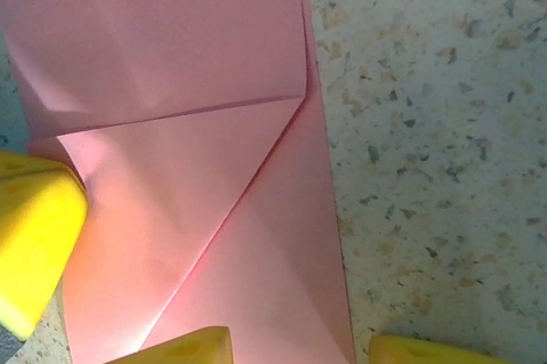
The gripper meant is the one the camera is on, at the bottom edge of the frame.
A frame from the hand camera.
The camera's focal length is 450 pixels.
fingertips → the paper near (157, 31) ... 3 inches
